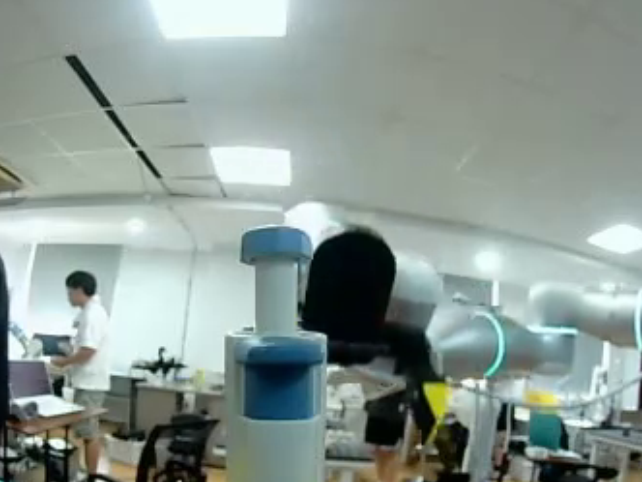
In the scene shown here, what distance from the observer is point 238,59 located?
2.03 meters

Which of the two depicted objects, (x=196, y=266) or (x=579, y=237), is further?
(x=196, y=266)

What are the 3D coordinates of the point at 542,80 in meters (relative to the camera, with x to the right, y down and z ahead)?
(1.191, -0.934, 1.880)

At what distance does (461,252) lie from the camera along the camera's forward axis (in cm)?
466.5

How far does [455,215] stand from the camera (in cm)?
393.7

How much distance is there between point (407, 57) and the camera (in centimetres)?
194.7

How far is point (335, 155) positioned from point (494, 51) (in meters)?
1.54

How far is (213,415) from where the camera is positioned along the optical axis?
3.69 meters

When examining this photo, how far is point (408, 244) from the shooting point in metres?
4.63

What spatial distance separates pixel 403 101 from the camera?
234.5 centimetres

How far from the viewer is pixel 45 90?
80.11 inches

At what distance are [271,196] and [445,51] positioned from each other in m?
2.40

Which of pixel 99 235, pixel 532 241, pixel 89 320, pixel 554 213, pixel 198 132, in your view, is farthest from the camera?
pixel 99 235

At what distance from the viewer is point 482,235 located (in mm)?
4088

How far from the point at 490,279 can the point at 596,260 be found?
5.785 feet

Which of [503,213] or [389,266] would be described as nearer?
[389,266]

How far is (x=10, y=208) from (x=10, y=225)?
821mm

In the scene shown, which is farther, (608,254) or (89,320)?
(608,254)

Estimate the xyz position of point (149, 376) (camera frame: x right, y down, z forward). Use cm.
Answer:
(-185.4, 142.0, 399.5)

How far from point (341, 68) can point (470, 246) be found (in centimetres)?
291.1

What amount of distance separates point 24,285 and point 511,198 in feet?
20.88

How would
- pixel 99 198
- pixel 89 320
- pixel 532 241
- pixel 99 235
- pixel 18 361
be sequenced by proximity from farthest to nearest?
pixel 99 235
pixel 532 241
pixel 99 198
pixel 89 320
pixel 18 361

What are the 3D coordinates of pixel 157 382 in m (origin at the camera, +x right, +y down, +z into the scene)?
(-1.654, 1.391, 3.742)
